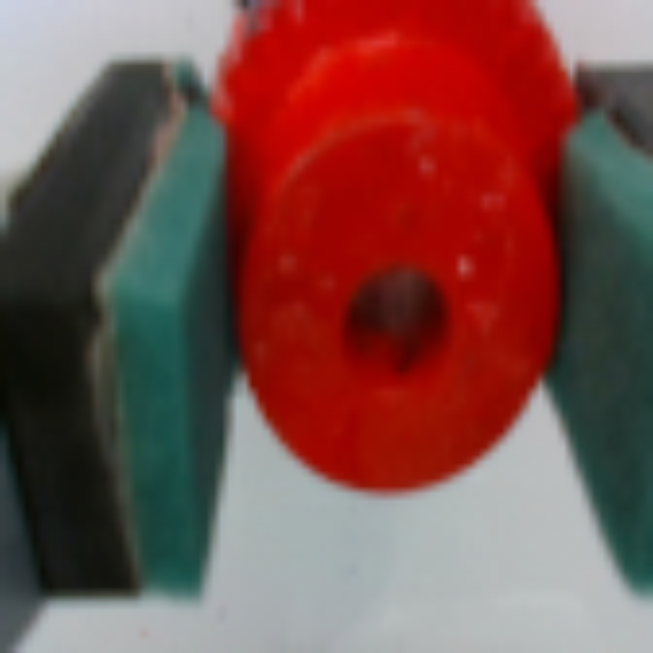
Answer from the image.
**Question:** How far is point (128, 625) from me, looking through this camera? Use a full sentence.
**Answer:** Point (128, 625) appears at a camera distance of 11.5 inches.

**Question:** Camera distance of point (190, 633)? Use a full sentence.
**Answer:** Measured from the camera, point (190, 633) is 11.8 inches away.

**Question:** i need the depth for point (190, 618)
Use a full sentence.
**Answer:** Point (190, 618) sits 11.7 inches from the camera.

